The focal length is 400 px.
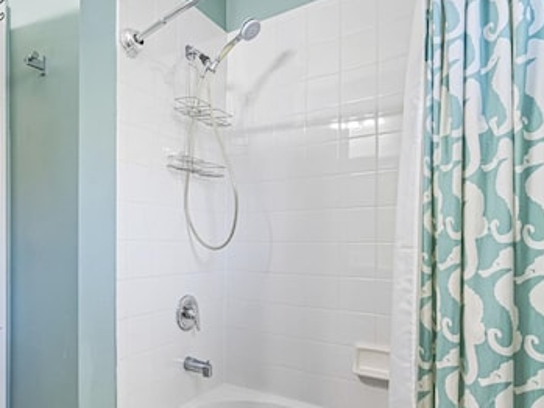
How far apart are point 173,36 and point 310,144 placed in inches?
30.1

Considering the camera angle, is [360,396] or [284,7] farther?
[284,7]

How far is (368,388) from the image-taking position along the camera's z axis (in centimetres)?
170

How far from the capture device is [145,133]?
63.0 inches

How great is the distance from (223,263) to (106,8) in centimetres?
124

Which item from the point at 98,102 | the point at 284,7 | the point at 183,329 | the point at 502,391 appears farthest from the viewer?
the point at 284,7

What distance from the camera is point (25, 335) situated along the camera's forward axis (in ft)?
4.46

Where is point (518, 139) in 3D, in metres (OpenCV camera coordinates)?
(0.43, -0.11, 0.88)

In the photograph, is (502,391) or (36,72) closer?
(502,391)

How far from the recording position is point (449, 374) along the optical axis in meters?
0.86

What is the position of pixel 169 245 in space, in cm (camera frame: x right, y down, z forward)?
(-45, 18, 167)

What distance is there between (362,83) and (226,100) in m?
0.67

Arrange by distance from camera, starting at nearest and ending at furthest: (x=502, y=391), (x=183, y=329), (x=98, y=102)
(x=502, y=391), (x=98, y=102), (x=183, y=329)

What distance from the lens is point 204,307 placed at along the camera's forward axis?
189 cm

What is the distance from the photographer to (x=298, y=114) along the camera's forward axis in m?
1.98

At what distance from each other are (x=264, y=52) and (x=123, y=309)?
4.60 feet

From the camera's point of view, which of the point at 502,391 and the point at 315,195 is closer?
the point at 502,391

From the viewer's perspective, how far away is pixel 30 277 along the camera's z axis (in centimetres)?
138

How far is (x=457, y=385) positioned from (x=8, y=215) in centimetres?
156

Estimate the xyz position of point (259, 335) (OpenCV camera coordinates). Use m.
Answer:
(-0.07, 0.66, 1.95)

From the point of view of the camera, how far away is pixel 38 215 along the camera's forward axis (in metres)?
1.37

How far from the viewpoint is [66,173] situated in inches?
51.5

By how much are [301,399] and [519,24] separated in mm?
1564
